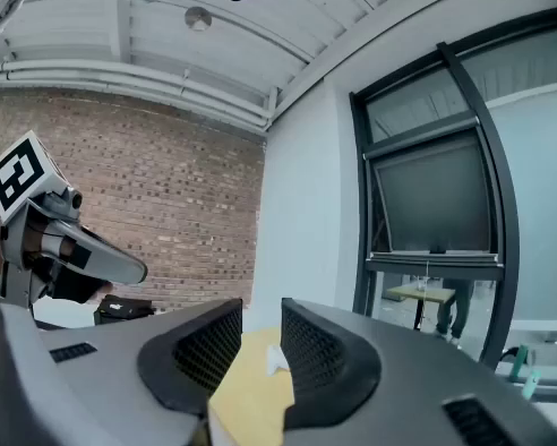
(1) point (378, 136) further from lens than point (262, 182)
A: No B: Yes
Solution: A
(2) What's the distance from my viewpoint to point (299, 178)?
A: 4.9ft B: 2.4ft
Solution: A
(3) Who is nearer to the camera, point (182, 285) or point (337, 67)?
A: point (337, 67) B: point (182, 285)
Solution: A
